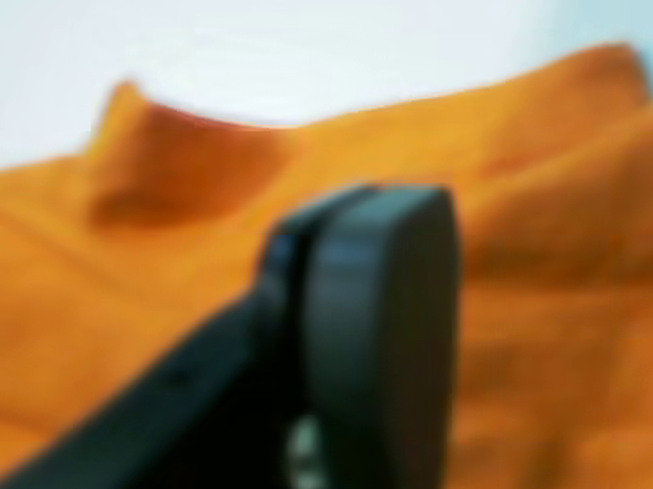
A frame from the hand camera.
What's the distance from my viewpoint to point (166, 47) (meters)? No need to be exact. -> ~0.24m
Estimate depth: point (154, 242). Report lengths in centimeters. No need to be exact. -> ~22cm
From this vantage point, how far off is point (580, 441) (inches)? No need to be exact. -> ~7in
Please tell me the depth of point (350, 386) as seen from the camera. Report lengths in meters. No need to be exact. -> ~0.09m
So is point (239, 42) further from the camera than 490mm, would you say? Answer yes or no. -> no
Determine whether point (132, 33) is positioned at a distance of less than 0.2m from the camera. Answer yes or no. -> no
